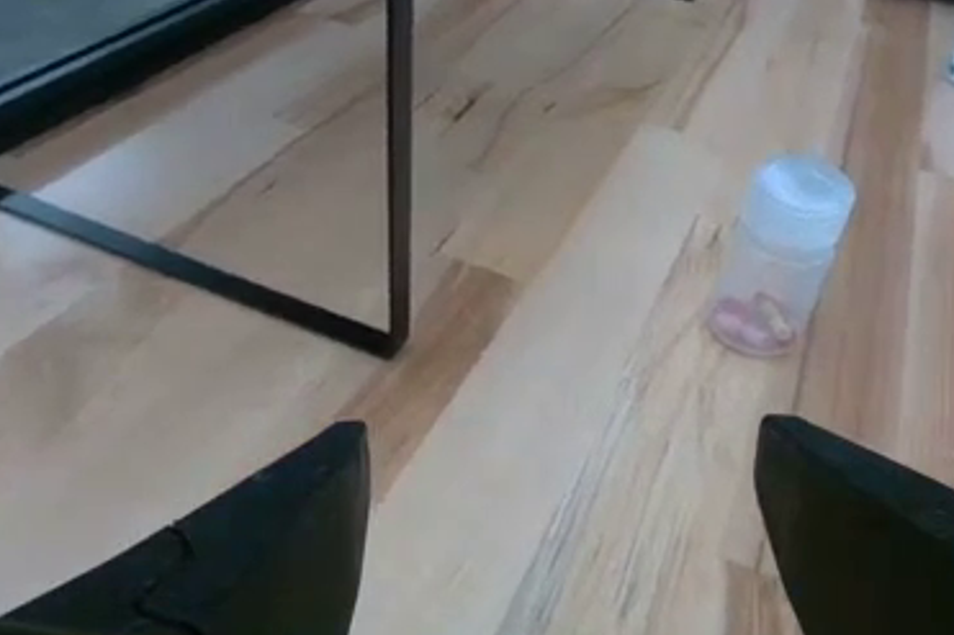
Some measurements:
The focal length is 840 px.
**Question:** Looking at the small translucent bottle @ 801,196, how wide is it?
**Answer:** I'd say 3.2 centimeters.

